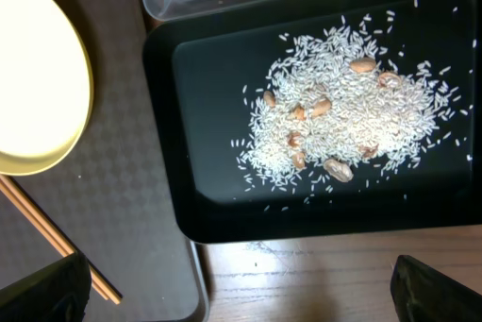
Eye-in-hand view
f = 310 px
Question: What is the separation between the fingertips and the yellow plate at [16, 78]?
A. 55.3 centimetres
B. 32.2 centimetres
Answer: B

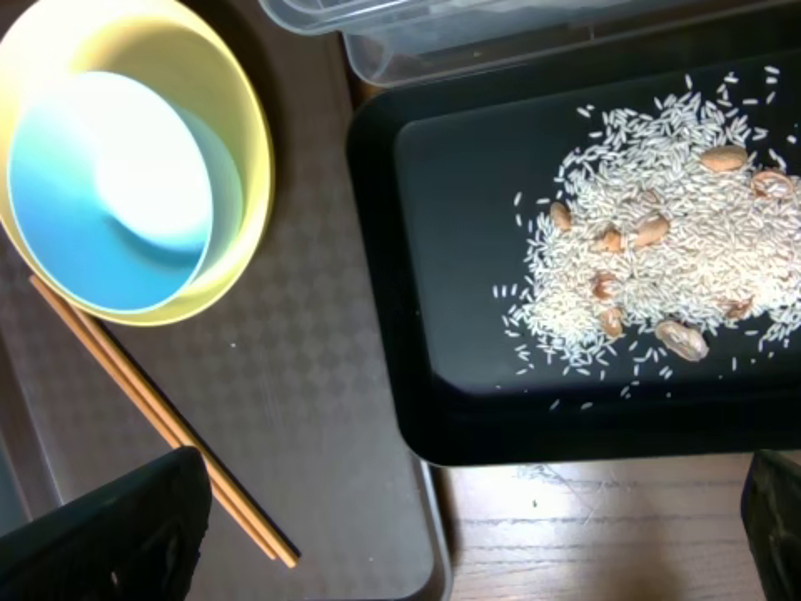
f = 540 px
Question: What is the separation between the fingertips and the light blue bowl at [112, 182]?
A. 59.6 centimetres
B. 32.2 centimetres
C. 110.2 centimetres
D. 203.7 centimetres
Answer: B

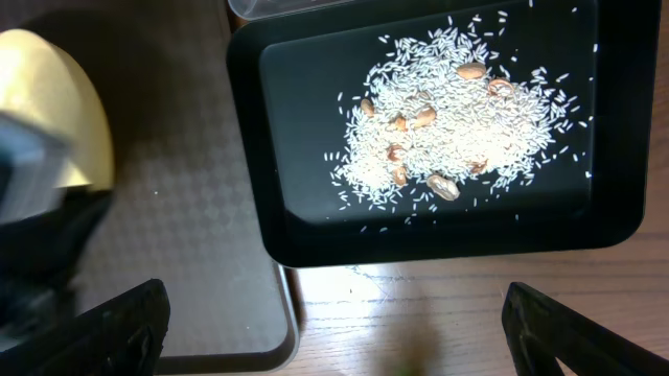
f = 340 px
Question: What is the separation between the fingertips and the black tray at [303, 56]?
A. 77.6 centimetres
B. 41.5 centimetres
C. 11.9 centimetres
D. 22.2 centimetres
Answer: D

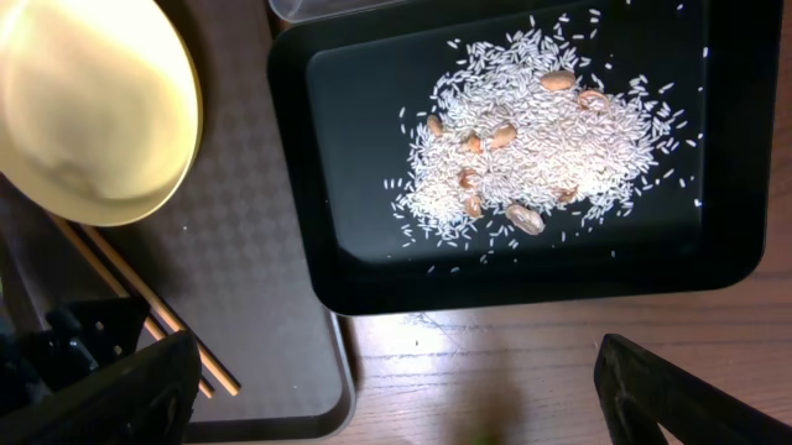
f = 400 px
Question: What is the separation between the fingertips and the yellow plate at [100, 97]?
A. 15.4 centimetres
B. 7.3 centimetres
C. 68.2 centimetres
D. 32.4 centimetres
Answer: D

